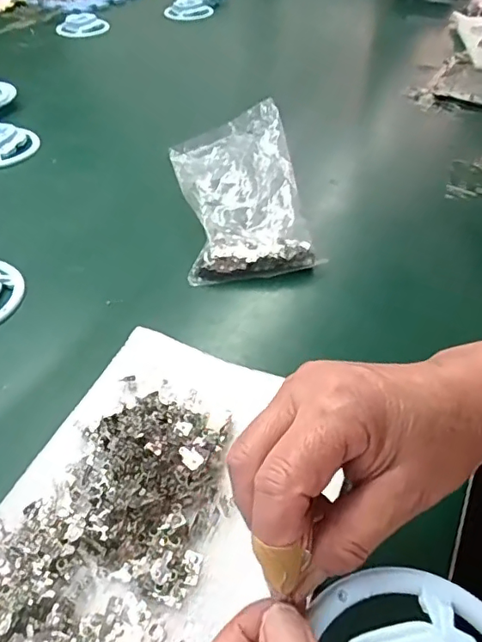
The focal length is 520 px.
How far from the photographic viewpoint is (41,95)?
0.850m

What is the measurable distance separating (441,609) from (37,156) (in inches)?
26.13

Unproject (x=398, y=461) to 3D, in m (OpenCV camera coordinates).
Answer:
(0.062, 0.056, 0.213)

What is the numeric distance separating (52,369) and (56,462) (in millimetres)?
103

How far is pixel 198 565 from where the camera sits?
0.961 ft

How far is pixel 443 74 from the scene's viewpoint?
869mm

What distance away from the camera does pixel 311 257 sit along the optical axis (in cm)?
49.7

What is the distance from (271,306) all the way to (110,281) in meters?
0.155

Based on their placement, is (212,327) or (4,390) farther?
(212,327)

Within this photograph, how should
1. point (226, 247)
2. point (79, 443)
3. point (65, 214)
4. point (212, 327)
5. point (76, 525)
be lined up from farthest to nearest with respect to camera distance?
point (65, 214)
point (226, 247)
point (212, 327)
point (79, 443)
point (76, 525)

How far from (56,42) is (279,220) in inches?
32.18

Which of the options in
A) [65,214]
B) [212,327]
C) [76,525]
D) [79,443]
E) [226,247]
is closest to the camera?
[76,525]

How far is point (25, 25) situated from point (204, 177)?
2.842 feet

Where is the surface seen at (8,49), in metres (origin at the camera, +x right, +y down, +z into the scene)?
(-0.464, -0.540, 0.991)

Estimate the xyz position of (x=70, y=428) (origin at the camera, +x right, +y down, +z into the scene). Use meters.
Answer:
(-0.118, 0.073, 0.350)

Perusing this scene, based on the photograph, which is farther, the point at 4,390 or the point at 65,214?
the point at 65,214

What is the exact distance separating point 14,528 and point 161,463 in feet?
0.307

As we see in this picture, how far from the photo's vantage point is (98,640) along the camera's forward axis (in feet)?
0.857

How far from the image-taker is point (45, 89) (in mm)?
869

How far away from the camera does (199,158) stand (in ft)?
1.886

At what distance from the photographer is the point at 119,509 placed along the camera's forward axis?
0.297 m

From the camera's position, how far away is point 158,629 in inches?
10.60

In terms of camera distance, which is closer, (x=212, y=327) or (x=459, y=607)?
(x=459, y=607)
